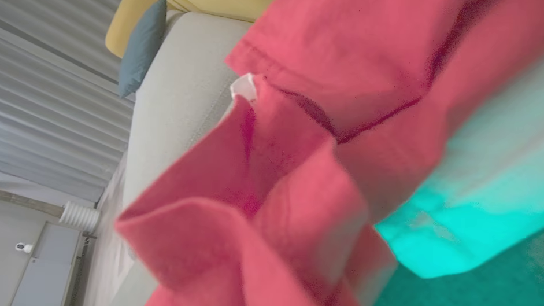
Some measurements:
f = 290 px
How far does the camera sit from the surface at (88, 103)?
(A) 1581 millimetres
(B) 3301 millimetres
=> (B)
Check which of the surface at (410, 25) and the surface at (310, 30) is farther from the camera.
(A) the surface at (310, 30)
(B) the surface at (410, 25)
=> (A)
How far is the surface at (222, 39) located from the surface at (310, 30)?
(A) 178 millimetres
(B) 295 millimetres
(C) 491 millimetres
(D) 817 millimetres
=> (C)
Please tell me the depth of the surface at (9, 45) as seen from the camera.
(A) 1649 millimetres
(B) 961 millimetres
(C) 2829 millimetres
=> (C)
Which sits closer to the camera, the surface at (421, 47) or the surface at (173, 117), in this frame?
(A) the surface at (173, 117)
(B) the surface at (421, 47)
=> (B)
